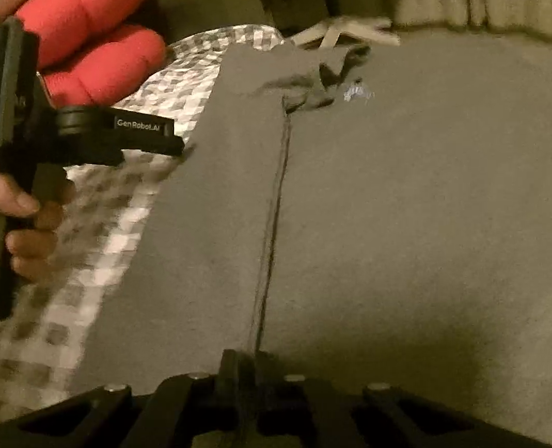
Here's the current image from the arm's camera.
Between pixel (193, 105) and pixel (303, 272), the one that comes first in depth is pixel (303, 272).
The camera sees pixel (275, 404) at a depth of 9.0 cm.
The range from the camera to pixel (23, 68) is 18.8 cm.
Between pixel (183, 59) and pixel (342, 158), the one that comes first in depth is pixel (342, 158).
